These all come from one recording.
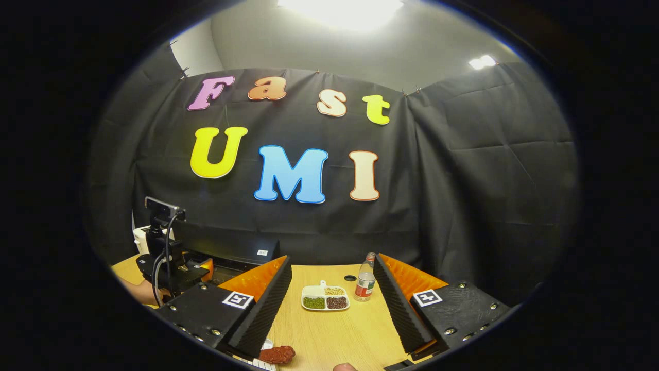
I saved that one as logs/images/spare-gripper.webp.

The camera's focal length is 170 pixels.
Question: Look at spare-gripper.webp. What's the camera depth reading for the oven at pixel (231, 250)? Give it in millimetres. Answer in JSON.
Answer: {"estimate_mm": 409}

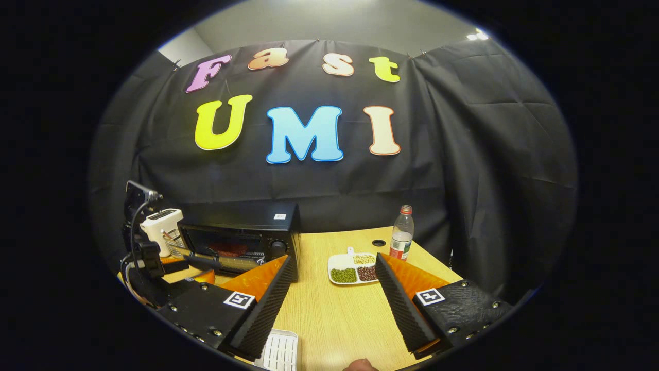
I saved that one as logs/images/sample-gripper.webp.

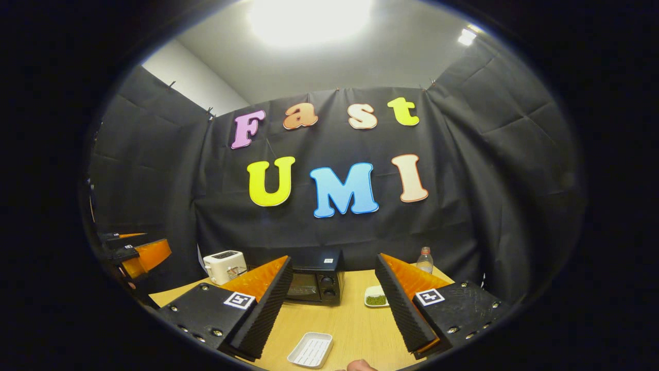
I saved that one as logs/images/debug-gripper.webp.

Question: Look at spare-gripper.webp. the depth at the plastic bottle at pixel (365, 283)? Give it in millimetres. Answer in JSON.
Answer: {"estimate_mm": 430}

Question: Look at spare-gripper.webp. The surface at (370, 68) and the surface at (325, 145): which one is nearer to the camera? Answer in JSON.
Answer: {"estimate": "surface at (325, 145)"}

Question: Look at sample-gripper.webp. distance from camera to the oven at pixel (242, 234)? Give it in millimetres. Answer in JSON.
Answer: {"estimate_mm": 327}

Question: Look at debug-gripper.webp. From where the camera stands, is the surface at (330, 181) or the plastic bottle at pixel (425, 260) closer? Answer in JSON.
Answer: {"estimate": "plastic bottle at pixel (425, 260)"}

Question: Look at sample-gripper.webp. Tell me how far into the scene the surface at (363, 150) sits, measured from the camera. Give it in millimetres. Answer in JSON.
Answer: {"estimate_mm": 720}

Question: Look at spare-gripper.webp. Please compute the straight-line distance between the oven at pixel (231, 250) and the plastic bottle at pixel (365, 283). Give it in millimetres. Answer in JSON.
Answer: {"estimate_mm": 430}

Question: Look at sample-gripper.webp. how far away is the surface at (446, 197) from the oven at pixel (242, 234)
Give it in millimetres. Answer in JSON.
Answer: {"estimate_mm": 952}

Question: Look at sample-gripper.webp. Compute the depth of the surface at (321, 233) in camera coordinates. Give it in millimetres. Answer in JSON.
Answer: {"estimate_mm": 688}

